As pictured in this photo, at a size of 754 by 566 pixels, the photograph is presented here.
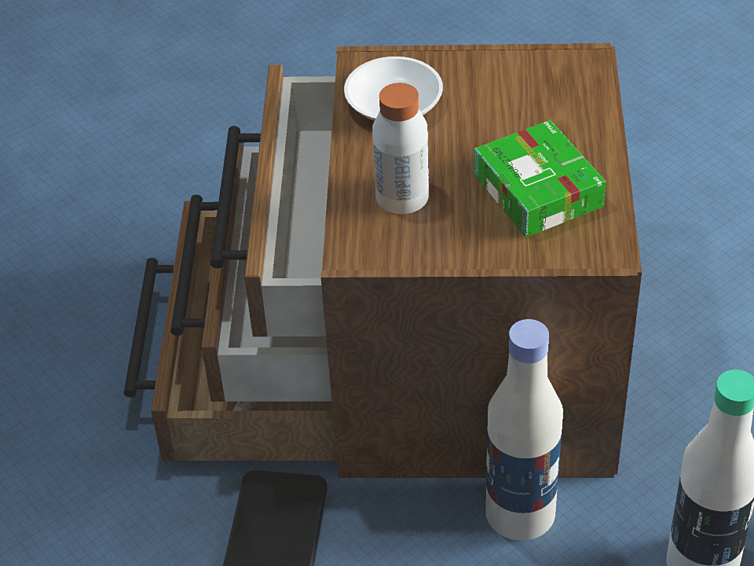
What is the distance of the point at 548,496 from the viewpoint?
1.33 m

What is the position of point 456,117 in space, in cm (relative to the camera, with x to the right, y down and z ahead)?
(6.7, -14.0, 135.2)

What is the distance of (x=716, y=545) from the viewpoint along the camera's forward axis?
127.2cm

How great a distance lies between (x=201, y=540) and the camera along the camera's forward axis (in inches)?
54.16

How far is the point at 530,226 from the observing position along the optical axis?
4.082ft

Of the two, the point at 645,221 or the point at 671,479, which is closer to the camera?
the point at 671,479

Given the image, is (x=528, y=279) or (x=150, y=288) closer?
(x=528, y=279)

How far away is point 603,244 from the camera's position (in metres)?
1.24

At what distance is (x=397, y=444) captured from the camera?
1379 mm

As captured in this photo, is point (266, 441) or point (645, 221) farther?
point (645, 221)

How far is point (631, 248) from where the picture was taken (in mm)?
1239

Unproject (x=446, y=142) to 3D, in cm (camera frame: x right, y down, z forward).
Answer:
(5.8, -11.6, 133.1)

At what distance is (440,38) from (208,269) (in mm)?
446

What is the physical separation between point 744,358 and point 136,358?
56.3 centimetres

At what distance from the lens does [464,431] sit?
136.3cm

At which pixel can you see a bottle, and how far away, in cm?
(717, 481), 121.8 cm

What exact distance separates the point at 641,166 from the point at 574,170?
437 millimetres

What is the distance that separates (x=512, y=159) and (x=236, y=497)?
39.1cm
